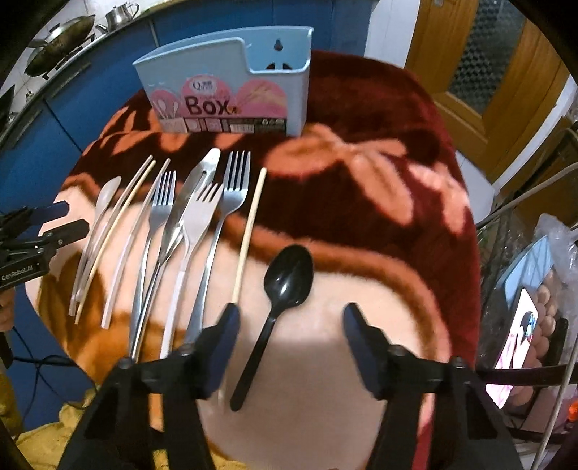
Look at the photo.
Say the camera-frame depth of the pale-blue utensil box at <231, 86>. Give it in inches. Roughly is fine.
About 6 in
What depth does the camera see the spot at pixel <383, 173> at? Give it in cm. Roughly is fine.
About 18 cm
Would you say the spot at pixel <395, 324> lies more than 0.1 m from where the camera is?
Yes
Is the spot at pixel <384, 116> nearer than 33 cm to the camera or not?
Yes
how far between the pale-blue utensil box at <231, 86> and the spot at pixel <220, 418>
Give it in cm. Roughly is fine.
About 27 cm
